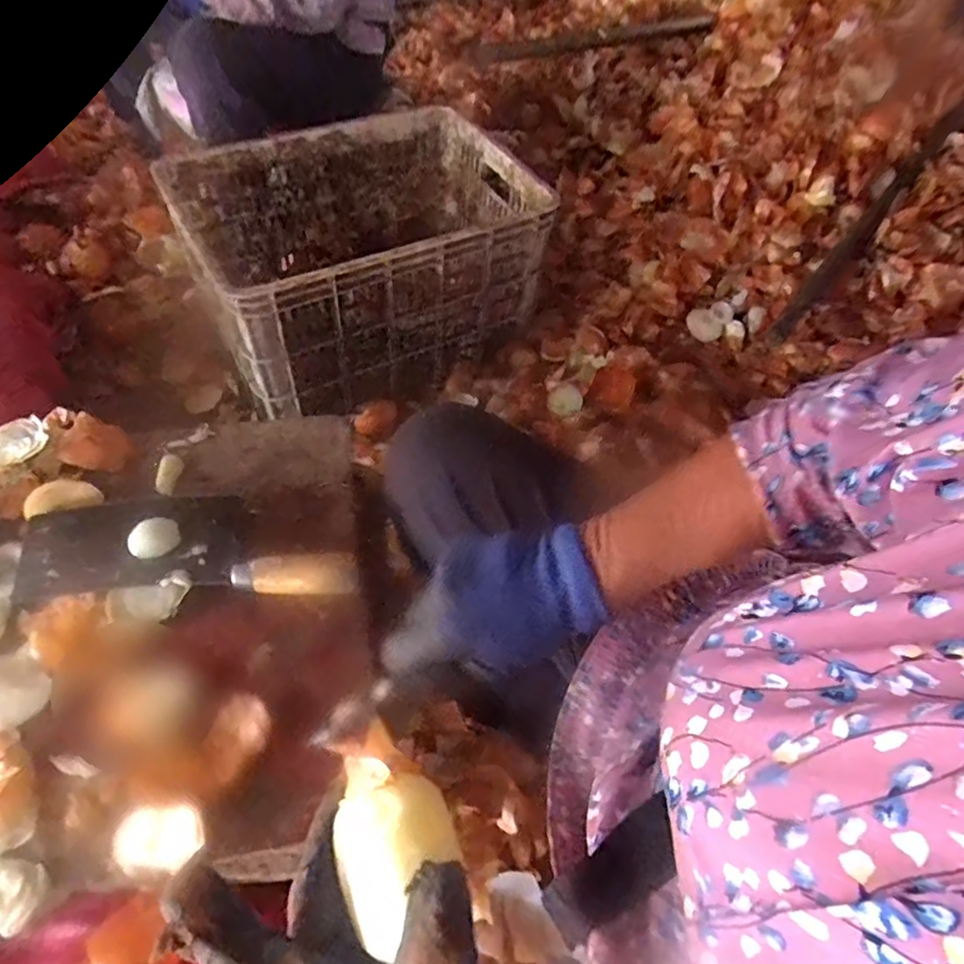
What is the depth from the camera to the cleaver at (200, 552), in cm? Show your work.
Edges: (15, 570), (355, 559)
Physical size across the line of sight ~ 26.2 cm
Size in the image = sqrt((355 - 15)**2 + (570 - 559)**2) = 340 px
Focal length ~ 620 px
Depth = focal length * physical size / size in the image = 620 * 26.2 / 340 = 47.8 cm
